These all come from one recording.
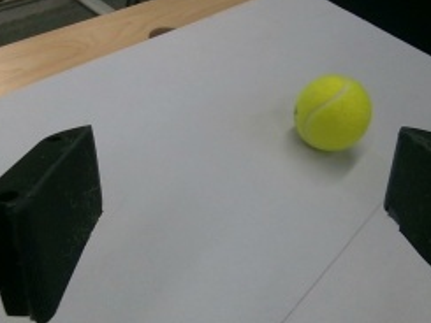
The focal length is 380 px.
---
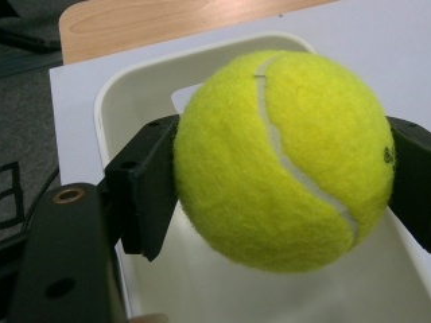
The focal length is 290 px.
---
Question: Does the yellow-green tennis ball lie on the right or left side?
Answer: right

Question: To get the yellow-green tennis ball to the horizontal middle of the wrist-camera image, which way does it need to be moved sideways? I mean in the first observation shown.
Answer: left

